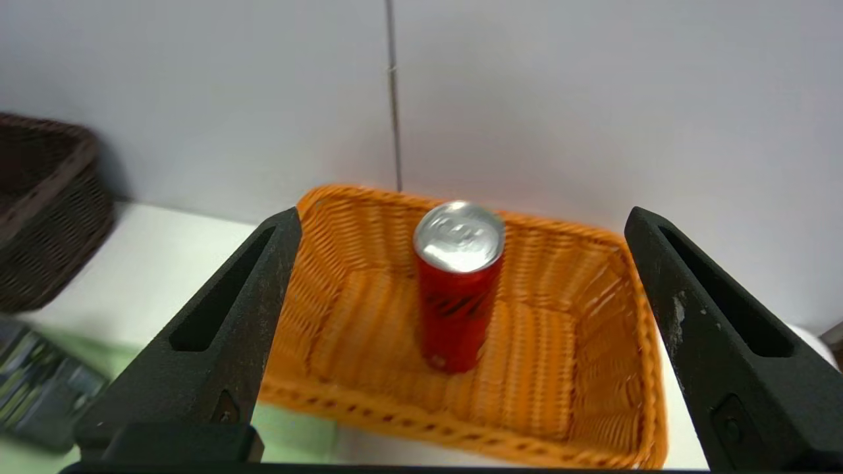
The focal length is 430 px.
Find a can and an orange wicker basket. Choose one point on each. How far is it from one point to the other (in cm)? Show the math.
Can: pixel (458, 237), depth ≈ 25.6 cm
Orange wicker basket: pixel (557, 403), depth ≈ 34.0 cm
Difference in the image plane ≈ 15.8 cm
Depth difference = 34.0 − 25.6 = 8.4 cm
Total distance = √(difference in the image plane² + depth difference²) = √(15.8² + 8.4²) = 17.9 cm
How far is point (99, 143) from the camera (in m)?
0.44
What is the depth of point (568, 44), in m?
0.27
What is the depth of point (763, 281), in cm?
37.1
